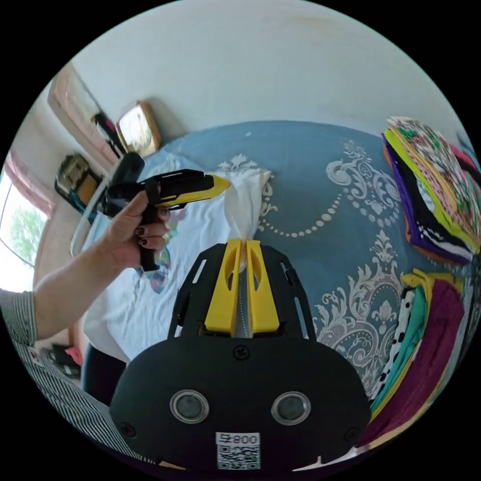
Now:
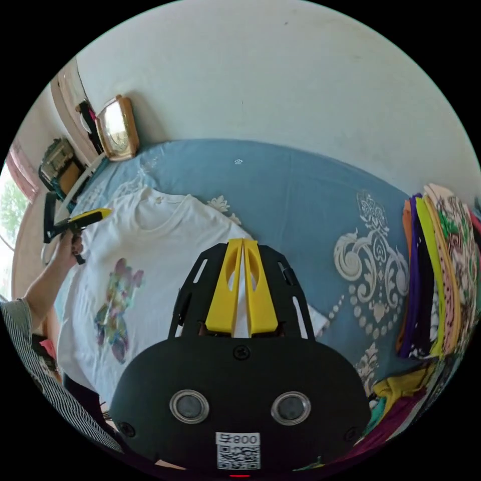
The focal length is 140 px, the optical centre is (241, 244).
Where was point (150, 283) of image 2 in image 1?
[191, 211]
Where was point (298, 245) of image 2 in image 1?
[298, 169]
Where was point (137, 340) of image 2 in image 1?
[175, 258]
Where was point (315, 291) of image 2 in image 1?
[317, 191]
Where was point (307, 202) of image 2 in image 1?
[300, 147]
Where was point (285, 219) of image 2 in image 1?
[286, 157]
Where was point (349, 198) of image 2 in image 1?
[333, 143]
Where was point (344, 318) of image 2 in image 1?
[346, 208]
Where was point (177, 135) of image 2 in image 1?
[194, 127]
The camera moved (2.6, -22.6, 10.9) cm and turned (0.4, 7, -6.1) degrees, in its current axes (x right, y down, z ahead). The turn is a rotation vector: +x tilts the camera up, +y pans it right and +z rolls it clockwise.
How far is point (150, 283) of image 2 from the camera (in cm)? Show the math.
Match in image 1: (191, 211)
Lens distortion: too large to triangulate
Estimated depth ≈ 30.8 cm
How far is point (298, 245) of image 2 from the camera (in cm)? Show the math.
Match in image 1: (298, 169)
Lens distortion: too large to triangulate
Estimated depth ≈ 31.0 cm
